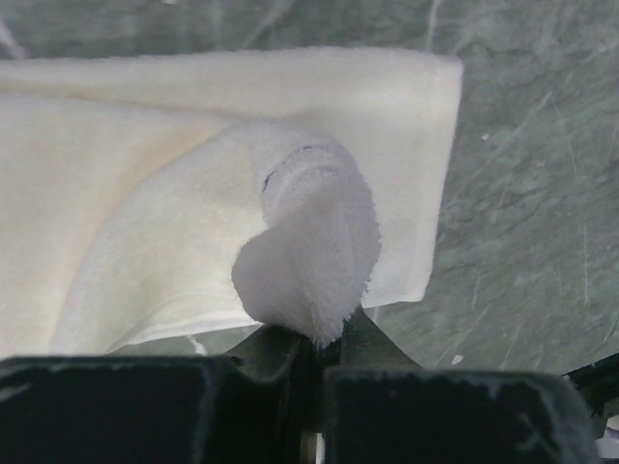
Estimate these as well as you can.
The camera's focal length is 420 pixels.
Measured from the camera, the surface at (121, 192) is 21cm away.
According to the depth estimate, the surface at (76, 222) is 21cm from the camera.
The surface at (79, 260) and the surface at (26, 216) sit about 3cm from each other.
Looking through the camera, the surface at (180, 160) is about 20cm away.
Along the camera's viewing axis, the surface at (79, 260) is 22cm out.
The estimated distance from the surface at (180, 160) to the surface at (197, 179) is 1cm.
